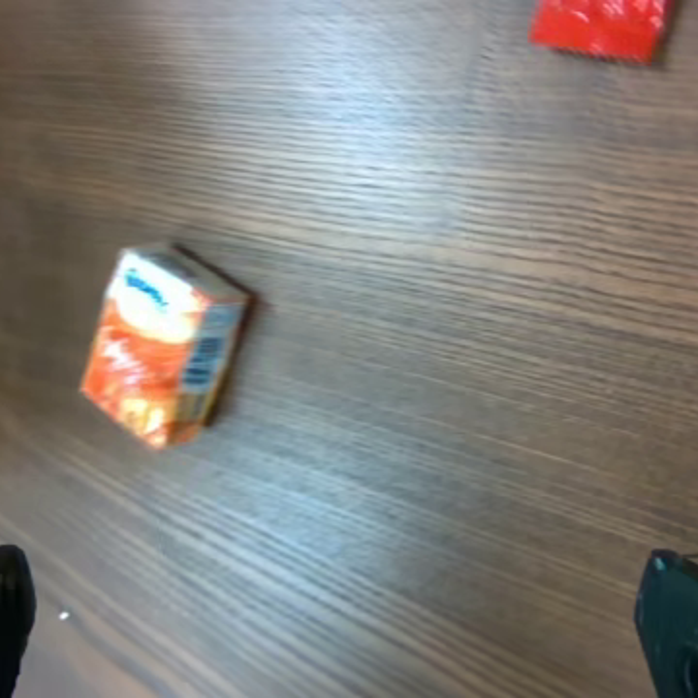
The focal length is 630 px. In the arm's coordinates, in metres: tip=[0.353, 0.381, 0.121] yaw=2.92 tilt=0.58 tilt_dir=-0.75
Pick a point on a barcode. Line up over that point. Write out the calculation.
Barcode: at (200, 367)
Where the gripper would land: (530, 403)
Error right in the picture ≈ -0.127 m
Error up in the picture ≈ 0.003 m
Picture right, in the arm's axes = (cos(yaw), sin(yaw)) = (cos(2.92), sin(2.92)) = (-0.976, 0.220)
Picture up, in the arm's axes = (-sin(yaw), cos(yaw)) = (-0.220, -0.976)
Move = error right × picture right + error up × picture up = -0.127 × (-0.976, 0.220) + 0.003 × (-0.220, -0.976) = (0.123, -0.031) m
Goal = tip + move = (0.353, 0.381) + (0.123, -0.031) = (0.476, 0.350) m
Distance to move = √(0.123² + (-0.031)²) = 0.127 m
Lined up to begin with (within 0.02 m)? 0.127 ≥ 0.02, so no
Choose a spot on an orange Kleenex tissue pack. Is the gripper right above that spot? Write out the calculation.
Orange Kleenex tissue pack: at (171, 317)
Where the gripper would land: (530, 403)
Error right in the picture ≈ -0.128 m
Error up in the picture ≈ 0.024 m
Picture right, in the arm's axes = (cos(yaw), sin(yaw)) = (cos(2.92), sin(2.92)) = (-0.976, 0.220)
Picture up, in the arm's axes = (-sin(yaw), cos(yaw)) = (-0.220, -0.976)
Move = error right × picture right + error up × picture up = -0.128 × (-0.976, 0.220) + 0.024 × (-0.220, -0.976) = (0.120, -0.052) m
Goal = tip + move = (0.353, 0.381) + (0.120, -0.052) = (0.473, 0.329) m
Distance to move = √(0.120² + (-0.052)²) = 0.131 m
Lined up (within 0.02 m)? 0.131 ≥ 0.02, so no
